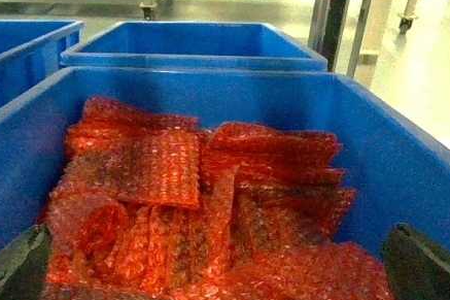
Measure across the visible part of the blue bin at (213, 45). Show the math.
Physical span ≈ 34.6 cm
Endpoints: (81, 44), (305, 47)
Span in pixels = √((305 − 81)² + (47 − 44)²) = 224 px
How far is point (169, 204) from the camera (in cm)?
36.1
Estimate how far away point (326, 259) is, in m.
0.269
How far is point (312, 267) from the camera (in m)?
0.264
